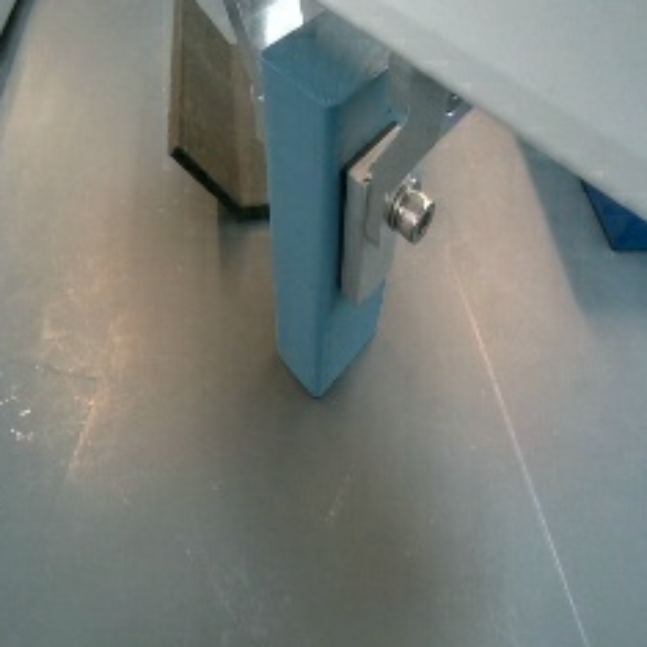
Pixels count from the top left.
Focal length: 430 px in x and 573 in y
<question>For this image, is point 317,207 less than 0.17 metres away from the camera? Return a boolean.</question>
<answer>true</answer>
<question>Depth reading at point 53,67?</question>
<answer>0.275 metres</answer>
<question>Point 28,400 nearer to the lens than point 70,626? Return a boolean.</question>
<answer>false</answer>
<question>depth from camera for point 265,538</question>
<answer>0.151 metres</answer>
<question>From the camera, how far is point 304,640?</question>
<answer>0.137 metres</answer>
